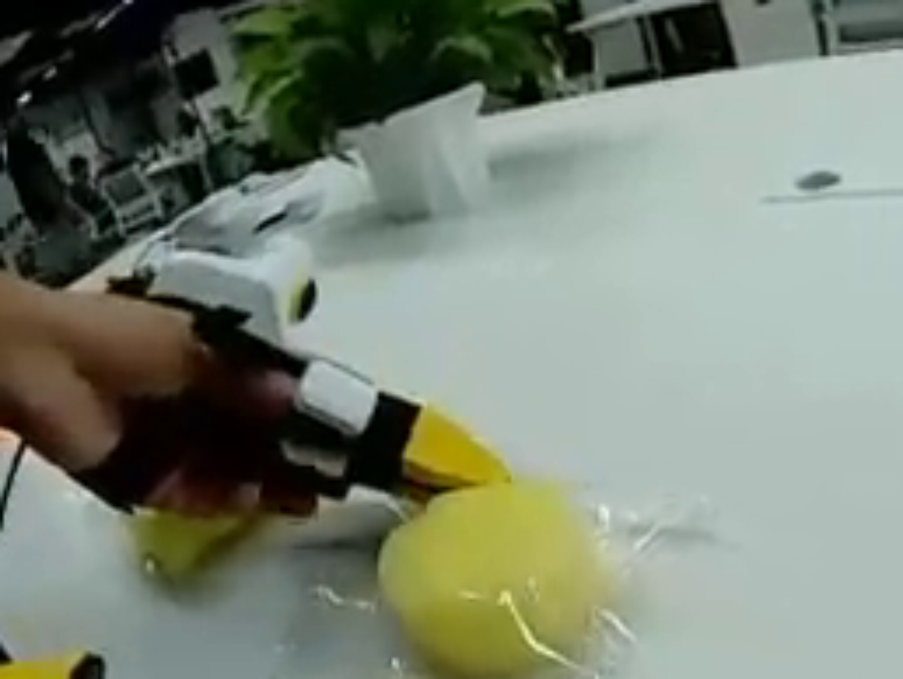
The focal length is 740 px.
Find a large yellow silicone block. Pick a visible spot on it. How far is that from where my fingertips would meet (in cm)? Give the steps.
Where the fingertips would meet: pixel (605, 641), depth ~ 12.8 cm
Large yellow silicone block: pixel (495, 579), depth ~ 23.8 cm
Forward = object depth - fingertip depth = 23.8 - 12.8 = 11.0 cm
Right of the fingertips ~ -2.8 cm
Down from the fingertips ~ 2.5 cm
Straight-line distance = sqrt(forward**2 + right**2 + down**2) = sqrt(11.0**2 + (-2.8)**2 + 2.5**2) = 11.6 cm
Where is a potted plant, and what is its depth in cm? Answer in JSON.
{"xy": [379, 57], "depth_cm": 72.6}
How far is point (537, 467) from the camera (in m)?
0.36
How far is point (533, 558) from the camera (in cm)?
24.1
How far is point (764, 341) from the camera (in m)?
0.39
